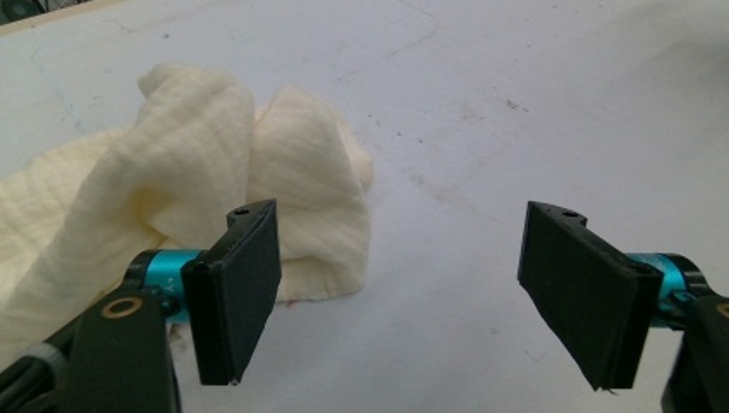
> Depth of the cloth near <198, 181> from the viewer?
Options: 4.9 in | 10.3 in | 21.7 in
4.9 in
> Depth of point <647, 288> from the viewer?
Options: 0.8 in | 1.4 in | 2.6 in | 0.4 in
2.6 in
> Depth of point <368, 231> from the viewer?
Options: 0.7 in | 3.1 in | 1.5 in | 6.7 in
6.7 in
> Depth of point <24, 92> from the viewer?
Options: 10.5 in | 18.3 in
10.5 in
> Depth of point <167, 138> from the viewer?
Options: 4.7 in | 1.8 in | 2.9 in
4.7 in
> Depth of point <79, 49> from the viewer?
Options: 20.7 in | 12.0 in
12.0 in
